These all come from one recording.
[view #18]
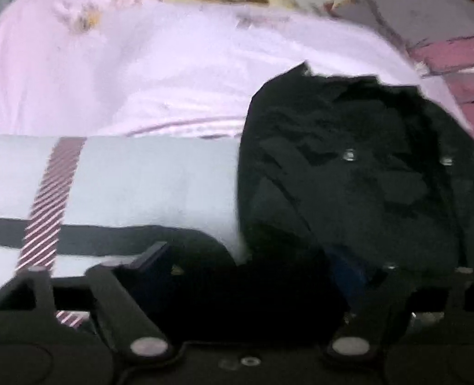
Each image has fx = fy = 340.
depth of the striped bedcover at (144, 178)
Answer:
about 237 mm
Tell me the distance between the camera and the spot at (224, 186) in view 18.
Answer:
about 245 mm
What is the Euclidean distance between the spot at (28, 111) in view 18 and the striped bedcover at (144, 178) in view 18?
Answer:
about 340 mm
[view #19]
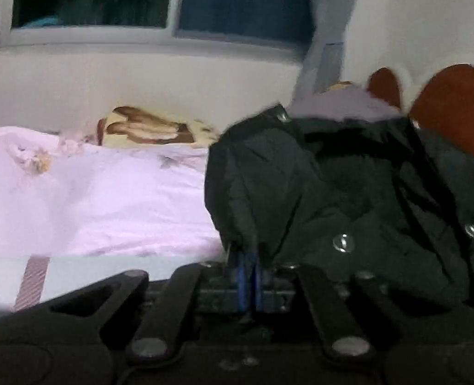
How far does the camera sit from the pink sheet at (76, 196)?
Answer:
about 544 mm
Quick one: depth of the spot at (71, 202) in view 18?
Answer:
about 214 mm
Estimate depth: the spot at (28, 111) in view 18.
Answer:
about 438 mm
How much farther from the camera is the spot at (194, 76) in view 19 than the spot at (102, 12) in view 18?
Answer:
946 mm
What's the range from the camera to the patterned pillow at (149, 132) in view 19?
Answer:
about 1144 mm
